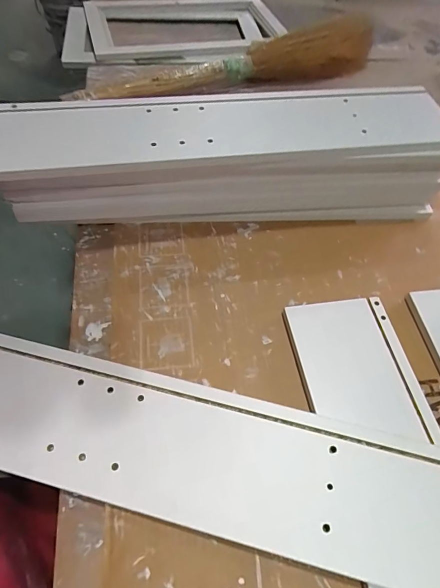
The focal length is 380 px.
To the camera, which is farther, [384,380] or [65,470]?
[384,380]

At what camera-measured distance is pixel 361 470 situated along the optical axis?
0.34 m

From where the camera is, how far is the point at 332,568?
0.982 feet

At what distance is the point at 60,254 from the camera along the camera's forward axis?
1379mm

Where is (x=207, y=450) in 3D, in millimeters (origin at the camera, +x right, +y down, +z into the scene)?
(-12, 145, 348)

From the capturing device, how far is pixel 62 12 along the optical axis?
1516 mm

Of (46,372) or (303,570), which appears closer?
(303,570)

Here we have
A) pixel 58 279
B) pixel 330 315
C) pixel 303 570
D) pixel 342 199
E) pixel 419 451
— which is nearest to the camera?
pixel 303 570

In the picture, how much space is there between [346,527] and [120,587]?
0.19m

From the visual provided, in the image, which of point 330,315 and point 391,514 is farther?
point 330,315

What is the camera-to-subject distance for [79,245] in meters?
0.49

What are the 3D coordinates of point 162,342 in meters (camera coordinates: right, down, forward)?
(-0.064, 0.054, 0.420)

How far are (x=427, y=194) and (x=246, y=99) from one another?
0.28m

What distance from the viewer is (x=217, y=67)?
65.3 centimetres

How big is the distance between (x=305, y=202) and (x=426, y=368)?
251mm

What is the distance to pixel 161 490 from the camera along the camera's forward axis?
0.33m

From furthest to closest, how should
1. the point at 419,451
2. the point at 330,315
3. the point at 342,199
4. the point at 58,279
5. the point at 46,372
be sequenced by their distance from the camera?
the point at 58,279, the point at 342,199, the point at 330,315, the point at 46,372, the point at 419,451

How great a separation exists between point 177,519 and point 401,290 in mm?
369

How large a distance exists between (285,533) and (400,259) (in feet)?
1.21

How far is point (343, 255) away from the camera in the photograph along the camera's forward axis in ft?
1.64

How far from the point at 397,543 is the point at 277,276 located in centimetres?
29.4

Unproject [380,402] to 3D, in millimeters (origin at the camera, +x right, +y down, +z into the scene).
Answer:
(163, 111, 382)

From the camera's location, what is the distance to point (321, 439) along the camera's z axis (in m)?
0.35
